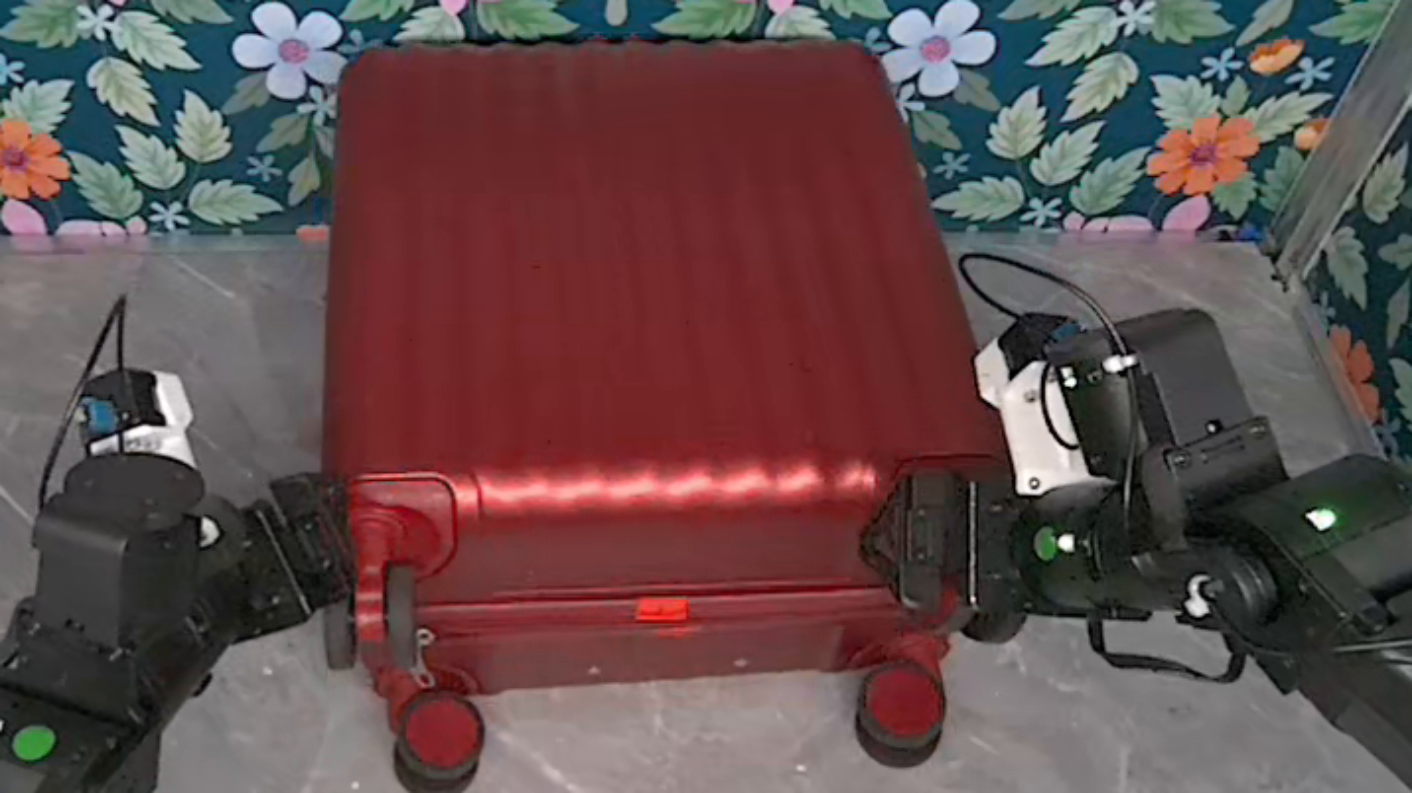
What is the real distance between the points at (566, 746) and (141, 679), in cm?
39.9
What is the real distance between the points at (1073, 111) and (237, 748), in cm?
80.8
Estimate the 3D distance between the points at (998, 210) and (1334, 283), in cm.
28.4
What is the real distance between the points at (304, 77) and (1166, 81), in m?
0.680
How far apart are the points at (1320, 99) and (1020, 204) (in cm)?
23.8
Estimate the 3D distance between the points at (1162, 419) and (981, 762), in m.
0.436
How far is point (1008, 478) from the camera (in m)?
0.688
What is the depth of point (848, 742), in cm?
94.1
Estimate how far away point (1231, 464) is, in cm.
58.0
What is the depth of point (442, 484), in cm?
78.3
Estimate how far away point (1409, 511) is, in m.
0.526
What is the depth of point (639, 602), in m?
0.849
